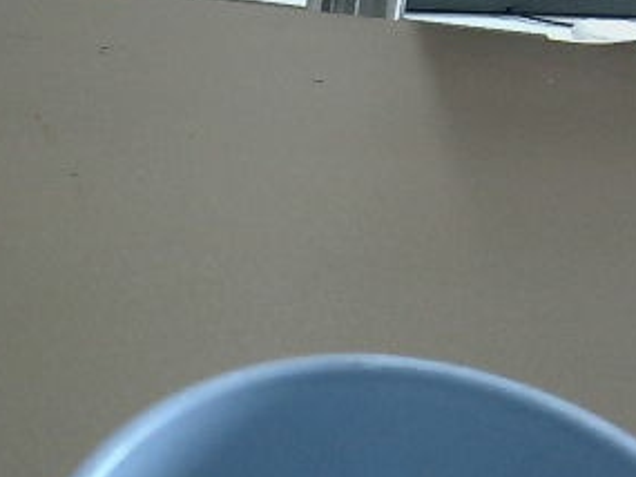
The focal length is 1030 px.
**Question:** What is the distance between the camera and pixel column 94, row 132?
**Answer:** Looks like 41.2 centimeters.

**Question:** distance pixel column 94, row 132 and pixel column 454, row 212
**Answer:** Best guess: 14.6 centimeters.

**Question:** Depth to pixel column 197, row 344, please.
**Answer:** 30.7 centimeters from the camera.

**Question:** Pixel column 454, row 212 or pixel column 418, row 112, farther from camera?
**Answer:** Pixel column 418, row 112 sits farther back.

